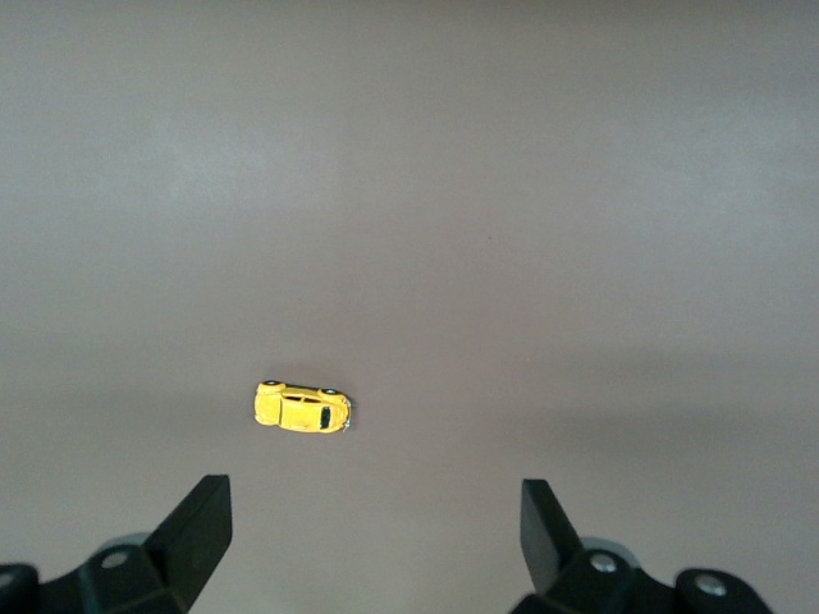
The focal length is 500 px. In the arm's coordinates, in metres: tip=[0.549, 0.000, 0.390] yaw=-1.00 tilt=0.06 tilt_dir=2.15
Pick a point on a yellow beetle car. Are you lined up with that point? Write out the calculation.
Yellow beetle car: at (294, 408)
Where the gripper would land: (419, 322)
Offset right in the image ≈ -0.133 m
Offset up in the image ≈ -0.089 m
Image right, in the arm's axes = (cos(yaw), sin(yaw)) = (cos(-1.00), sin(-1.00)) = (0.540, -0.841)
Image up, in the arm's axes = (-sin(yaw), cos(yaw)) = (0.841, 0.540)
Move = offset right × image right + offset up × image up = -0.133 × (0.540, -0.841) + (-0.089) × (0.841, 0.540) = (-0.147, 0.064) m
Target = tip + move = (0.549, 0.000) + (-0.147, 0.064) = (0.402, 0.064) m
Length of the move = √((-0.147)² + 0.064²) = 0.160 m
Lined up (within 0.02 m)? 0.160 ≥ 0.02, so no
